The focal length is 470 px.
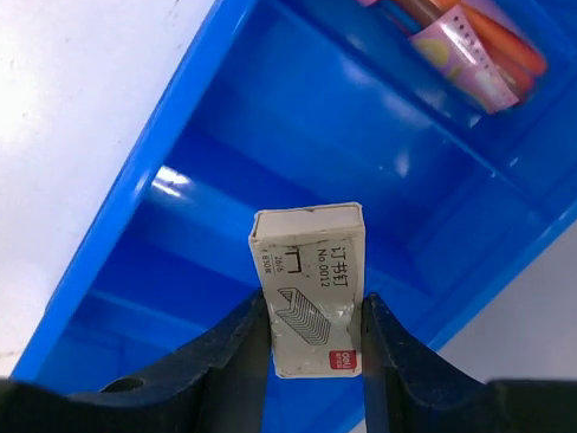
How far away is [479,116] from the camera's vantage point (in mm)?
276

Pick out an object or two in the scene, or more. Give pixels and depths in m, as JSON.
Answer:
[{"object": "marker", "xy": [466, 44], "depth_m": 0.210}, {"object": "bin", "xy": [299, 112], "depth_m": 0.264}, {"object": "staple box", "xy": [310, 290], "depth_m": 0.130}]

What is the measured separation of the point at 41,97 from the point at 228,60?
9.7 cm

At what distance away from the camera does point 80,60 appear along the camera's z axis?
0.797 feet

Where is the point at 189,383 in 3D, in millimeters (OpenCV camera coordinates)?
(-15, 26, 72)

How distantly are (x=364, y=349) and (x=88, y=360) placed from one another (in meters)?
0.238

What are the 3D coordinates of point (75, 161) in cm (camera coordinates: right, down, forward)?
(-11.8, -3.0, 27.1)

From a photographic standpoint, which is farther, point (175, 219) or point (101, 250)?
point (175, 219)

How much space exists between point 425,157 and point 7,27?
22.8 cm

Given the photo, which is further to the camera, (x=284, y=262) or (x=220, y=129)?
(x=220, y=129)

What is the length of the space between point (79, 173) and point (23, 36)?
0.073m

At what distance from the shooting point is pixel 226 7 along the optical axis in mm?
159

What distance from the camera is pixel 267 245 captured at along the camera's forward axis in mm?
124

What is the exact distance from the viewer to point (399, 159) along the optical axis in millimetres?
286

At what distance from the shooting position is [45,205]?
0.929 ft

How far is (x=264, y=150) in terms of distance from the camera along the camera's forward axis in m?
0.274

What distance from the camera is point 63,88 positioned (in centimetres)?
24.9

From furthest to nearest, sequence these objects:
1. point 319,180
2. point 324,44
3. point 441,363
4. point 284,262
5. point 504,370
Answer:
point 504,370 → point 319,180 → point 324,44 → point 284,262 → point 441,363
